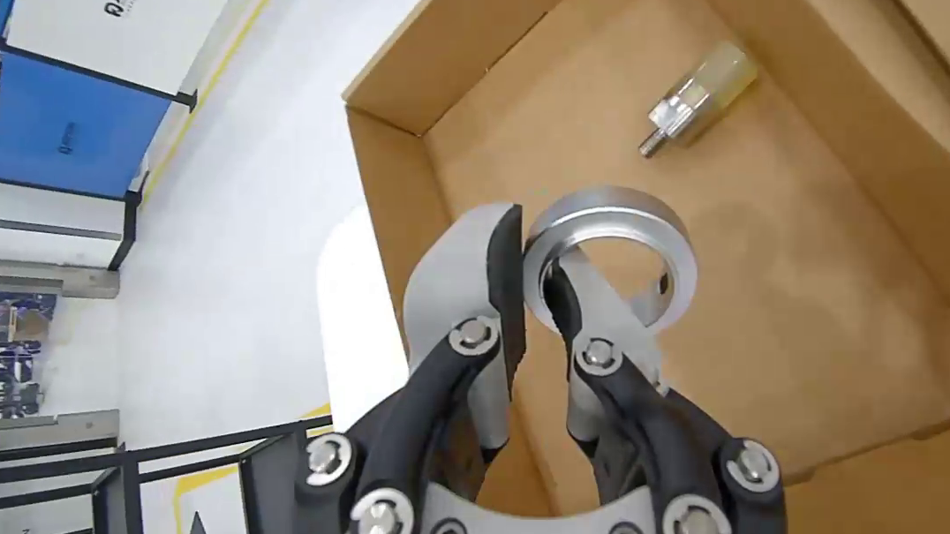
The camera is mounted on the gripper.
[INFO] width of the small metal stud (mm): 24
